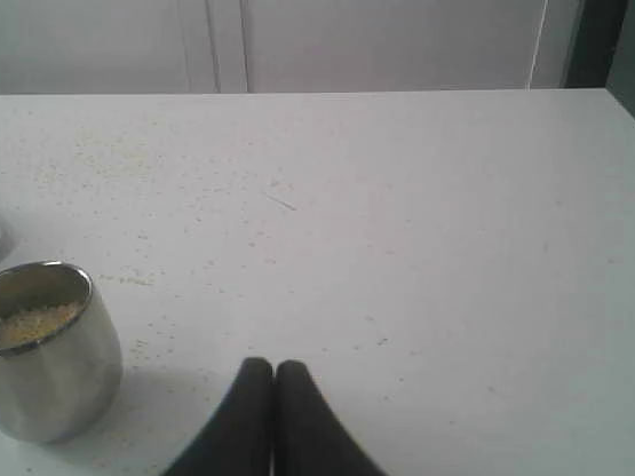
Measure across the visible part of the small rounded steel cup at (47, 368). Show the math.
Physical size ~ 9.5 cm
Opposite edges: (5, 270), (75, 432)
Size in pixels = sqrt((75 - 5)**2 + (432 - 270)**2) = 176 px
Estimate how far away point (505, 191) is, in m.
0.484
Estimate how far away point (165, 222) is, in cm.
48.4
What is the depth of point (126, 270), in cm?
43.1
